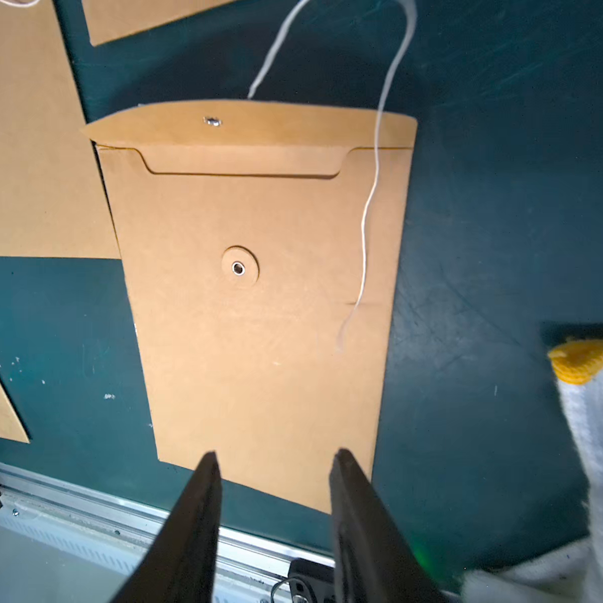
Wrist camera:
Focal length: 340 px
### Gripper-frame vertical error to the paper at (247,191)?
4.8 centimeters up

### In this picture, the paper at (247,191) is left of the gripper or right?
left

